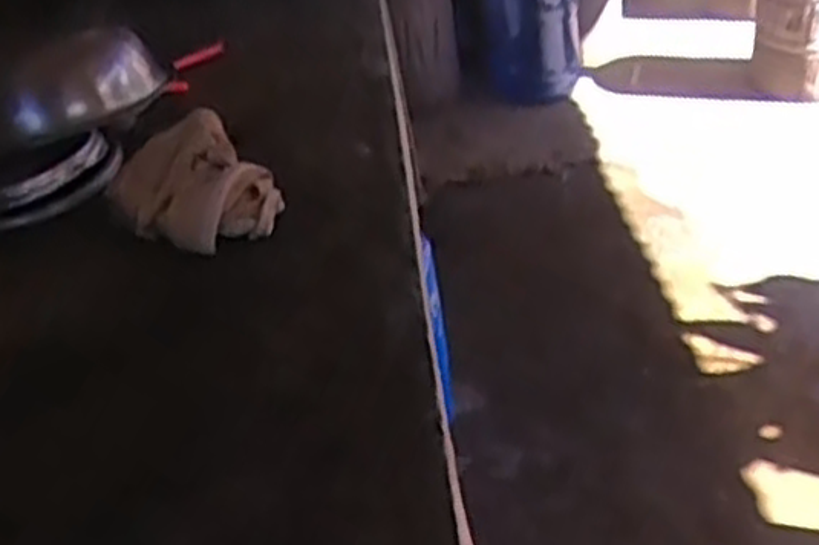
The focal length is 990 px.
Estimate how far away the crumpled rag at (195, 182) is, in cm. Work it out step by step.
Opposite edges: (157, 133), (257, 240)
Actual size: about 15.9 cm
Size in pixels = sqrt((257 - 157)^2 + (240 - 133)^2) = 146 px
Depth = focal length * actual size / size in pixels = 990 * 15.9 / 146 = 107.8 cm
